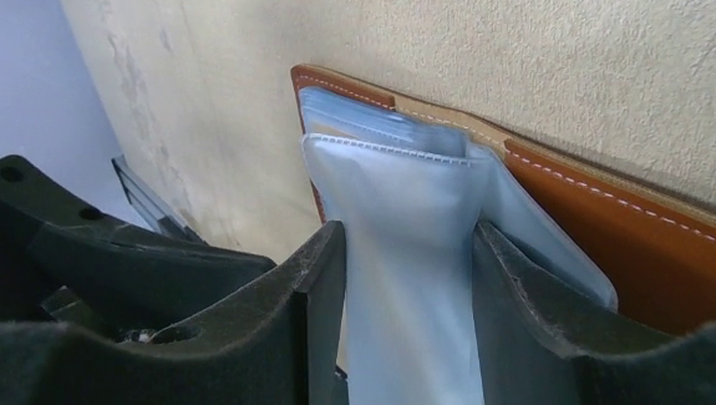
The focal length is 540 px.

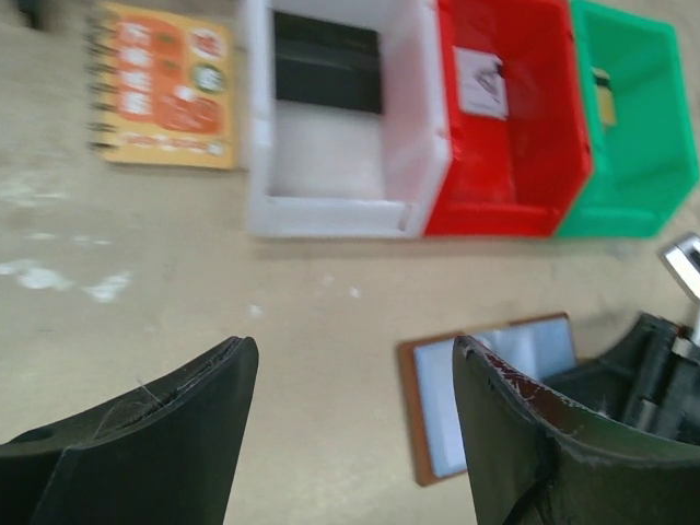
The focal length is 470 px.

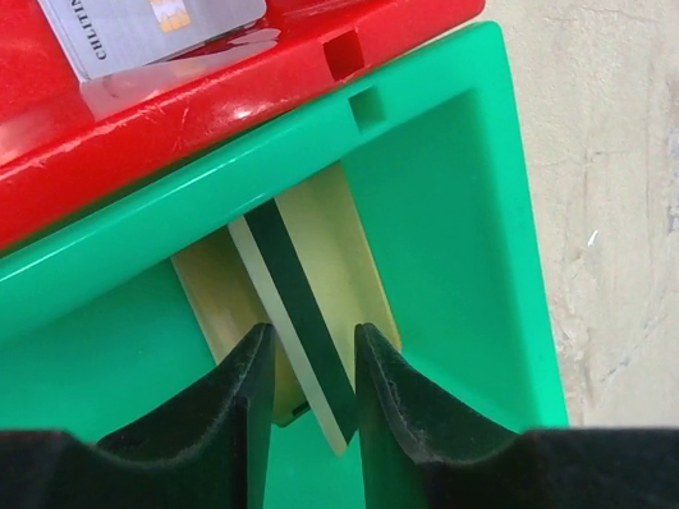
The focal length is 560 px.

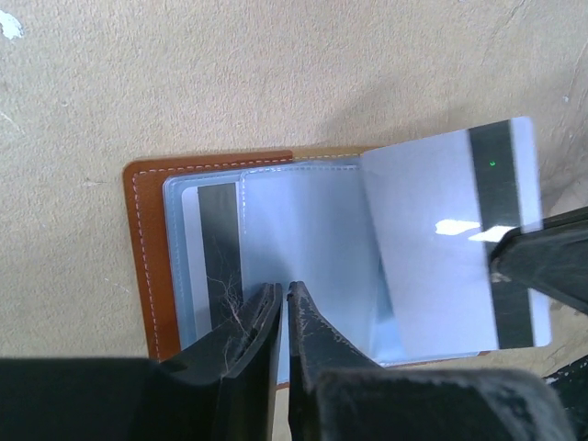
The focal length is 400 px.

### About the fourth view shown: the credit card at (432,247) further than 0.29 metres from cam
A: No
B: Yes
A

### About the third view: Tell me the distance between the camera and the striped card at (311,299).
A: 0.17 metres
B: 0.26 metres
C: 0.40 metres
A

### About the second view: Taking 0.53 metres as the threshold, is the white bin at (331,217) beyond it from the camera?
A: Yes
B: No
B

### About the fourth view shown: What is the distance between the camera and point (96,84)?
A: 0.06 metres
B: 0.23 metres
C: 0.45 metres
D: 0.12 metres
D

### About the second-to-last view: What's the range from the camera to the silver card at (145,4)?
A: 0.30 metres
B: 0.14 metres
B

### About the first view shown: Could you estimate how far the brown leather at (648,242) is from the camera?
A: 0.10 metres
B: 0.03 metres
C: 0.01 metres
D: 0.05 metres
A

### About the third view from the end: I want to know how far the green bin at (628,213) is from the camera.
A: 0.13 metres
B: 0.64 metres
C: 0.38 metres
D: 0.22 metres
C

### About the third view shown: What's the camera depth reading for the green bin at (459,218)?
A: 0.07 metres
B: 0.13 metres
B

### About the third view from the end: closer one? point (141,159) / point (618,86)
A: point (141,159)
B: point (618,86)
A

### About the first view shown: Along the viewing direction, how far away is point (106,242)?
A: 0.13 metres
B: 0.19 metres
B

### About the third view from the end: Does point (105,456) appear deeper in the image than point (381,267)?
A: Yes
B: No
B

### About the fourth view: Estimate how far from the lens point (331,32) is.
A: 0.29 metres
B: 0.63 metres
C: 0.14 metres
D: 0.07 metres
C

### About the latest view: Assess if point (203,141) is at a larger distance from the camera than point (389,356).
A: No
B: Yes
A

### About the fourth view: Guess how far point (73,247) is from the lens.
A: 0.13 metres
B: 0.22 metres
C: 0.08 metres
A

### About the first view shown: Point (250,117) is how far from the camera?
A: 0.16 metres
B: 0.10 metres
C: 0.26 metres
C

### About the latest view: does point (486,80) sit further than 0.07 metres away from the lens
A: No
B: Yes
B

